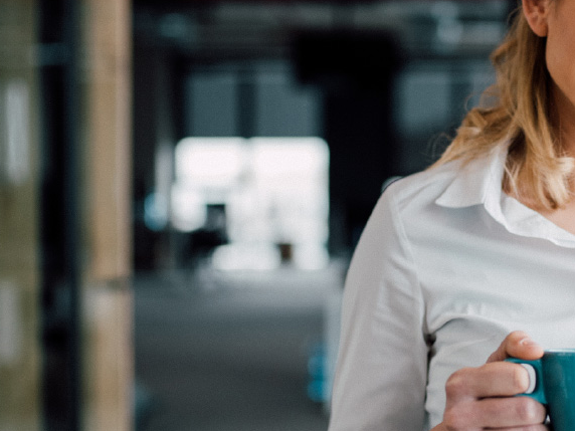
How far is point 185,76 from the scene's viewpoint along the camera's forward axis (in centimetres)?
1526

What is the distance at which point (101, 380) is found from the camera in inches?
152

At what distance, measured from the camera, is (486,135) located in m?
1.09

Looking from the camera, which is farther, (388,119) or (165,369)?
(388,119)

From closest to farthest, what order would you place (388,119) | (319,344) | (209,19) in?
(319,344), (209,19), (388,119)

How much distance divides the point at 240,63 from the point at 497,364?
1482 cm

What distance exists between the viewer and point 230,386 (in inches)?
247

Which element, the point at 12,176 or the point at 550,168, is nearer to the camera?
the point at 550,168

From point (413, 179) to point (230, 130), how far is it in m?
14.5

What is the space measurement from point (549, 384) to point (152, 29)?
12.7m

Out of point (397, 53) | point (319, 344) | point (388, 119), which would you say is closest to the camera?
point (319, 344)

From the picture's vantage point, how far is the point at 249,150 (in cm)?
1551

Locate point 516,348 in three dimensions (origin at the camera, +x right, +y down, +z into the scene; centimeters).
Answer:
(18, 11, 70)

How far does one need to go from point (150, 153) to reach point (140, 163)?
213 millimetres

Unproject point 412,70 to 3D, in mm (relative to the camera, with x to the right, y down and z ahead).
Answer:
(2037, -2368, 14739)

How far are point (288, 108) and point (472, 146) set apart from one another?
571 inches

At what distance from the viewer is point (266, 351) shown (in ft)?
25.0

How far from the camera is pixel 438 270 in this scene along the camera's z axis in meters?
0.97

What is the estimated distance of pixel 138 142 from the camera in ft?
47.0

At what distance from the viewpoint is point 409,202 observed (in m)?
1.01

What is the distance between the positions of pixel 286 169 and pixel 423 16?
5.17 meters

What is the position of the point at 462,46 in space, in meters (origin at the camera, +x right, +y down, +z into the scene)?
(2.59, -2.51, 13.26)

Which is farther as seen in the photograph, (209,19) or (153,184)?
(153,184)
